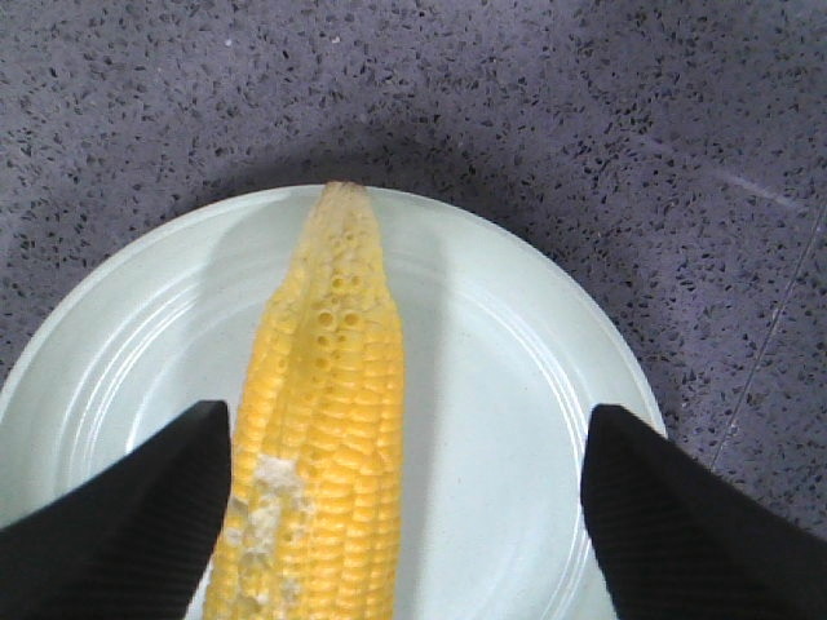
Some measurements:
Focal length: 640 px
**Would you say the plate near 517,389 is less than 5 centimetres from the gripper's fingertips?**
no

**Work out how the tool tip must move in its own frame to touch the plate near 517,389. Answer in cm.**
In the gripper's own frame, the offset from the fingertips to the plate near 517,389 is 3.1 centimetres to the right, 2.5 centimetres down and 6.4 centimetres forward.

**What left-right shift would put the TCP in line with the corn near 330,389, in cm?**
Measured left/right from the fingertips, the corn near 330,389 sits 1.9 centimetres to the left.

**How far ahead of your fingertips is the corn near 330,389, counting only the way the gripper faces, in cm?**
The along-axis distance from the fingertips to the corn near 330,389 works out to 2.6 centimetres.

